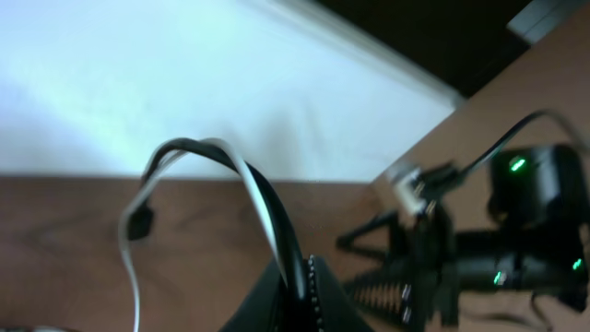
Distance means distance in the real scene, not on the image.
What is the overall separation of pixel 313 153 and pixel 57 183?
0.495m

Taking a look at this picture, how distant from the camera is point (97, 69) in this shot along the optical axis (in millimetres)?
350

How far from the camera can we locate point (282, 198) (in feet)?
2.378

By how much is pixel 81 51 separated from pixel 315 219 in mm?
571

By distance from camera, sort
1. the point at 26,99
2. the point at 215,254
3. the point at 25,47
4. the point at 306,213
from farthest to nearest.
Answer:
the point at 306,213 → the point at 215,254 → the point at 26,99 → the point at 25,47

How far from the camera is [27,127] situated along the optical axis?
374mm

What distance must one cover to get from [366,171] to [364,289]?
741 mm

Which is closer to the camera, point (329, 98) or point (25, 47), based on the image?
point (25, 47)

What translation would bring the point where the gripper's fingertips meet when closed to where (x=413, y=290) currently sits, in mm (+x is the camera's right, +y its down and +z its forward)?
(90, 62, 134)

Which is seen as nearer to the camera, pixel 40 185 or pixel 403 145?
pixel 40 185

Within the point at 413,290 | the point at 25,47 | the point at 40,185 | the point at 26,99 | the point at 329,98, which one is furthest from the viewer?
the point at 329,98

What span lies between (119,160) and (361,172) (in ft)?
2.247

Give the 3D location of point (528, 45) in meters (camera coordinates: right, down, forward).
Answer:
(0.573, -0.299, 0.734)

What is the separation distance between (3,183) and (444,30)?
81.4 centimetres

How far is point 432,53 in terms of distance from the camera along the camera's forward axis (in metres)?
0.677

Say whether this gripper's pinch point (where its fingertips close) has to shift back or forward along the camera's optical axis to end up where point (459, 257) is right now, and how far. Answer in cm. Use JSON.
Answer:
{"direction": "forward", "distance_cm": 15.5}

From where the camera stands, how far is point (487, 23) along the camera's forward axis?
2.188ft

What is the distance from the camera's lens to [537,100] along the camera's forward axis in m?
0.713

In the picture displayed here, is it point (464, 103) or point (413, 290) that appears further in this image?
point (464, 103)

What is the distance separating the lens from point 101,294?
39.1cm

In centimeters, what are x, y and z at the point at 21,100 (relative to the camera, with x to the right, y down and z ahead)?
(-32.1, -7.6, 34.5)

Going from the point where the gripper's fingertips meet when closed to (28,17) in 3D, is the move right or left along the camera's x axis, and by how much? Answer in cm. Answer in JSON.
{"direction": "left", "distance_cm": 25.7}

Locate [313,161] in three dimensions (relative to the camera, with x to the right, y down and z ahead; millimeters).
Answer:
(42, -11, 762)

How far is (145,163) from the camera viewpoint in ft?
1.689

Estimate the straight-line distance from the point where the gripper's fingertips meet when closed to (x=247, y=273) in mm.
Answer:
481

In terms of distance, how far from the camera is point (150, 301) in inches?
16.51

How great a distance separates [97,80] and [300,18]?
0.273m
